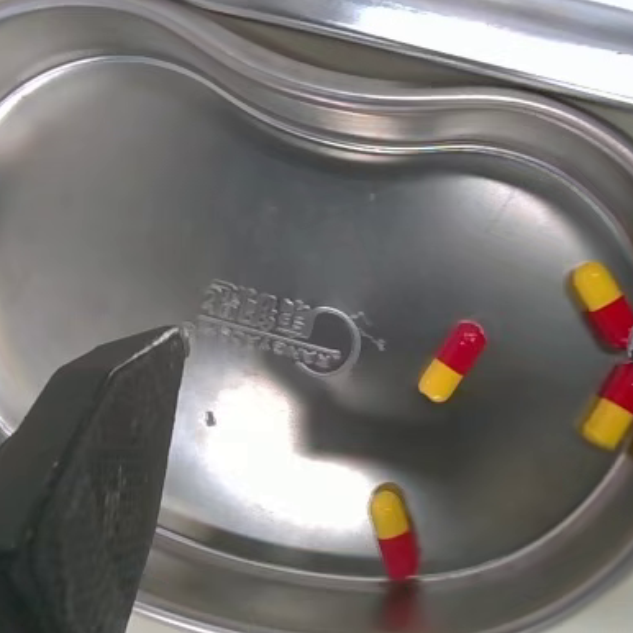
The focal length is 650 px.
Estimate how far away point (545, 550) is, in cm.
13.0
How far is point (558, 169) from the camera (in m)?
0.136
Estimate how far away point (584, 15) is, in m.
0.138
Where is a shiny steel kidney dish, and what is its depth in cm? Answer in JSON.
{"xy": [87, 169], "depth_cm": 15.1}
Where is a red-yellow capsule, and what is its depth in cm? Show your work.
Position in the image: (468, 338)
Edge pixels: (428, 398), (476, 325)
Apparent size = sqrt((476 - 428)^2 + (398 - 325)^2) = 87 px
True size ≈ 1.8 cm
Depth = focal length * true size / apparent size = 650 * 1.8 / 87 = 13.4 cm
